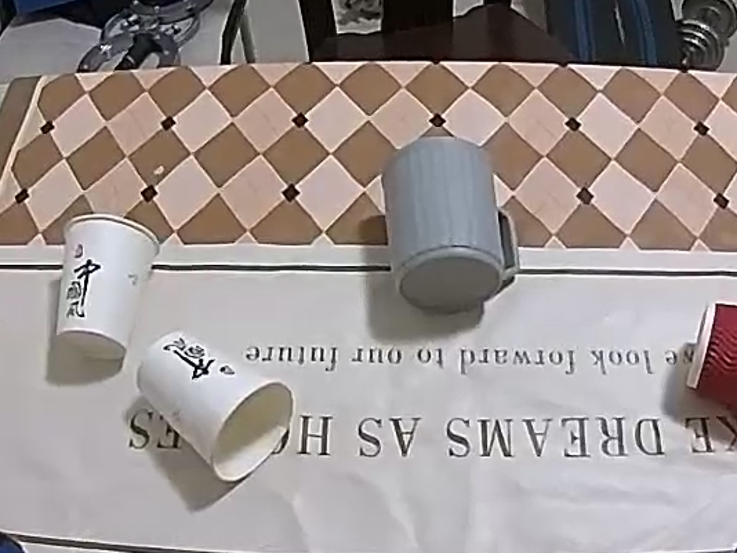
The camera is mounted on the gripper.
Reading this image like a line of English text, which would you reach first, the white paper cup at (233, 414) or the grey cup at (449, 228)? the white paper cup
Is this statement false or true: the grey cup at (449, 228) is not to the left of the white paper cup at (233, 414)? true
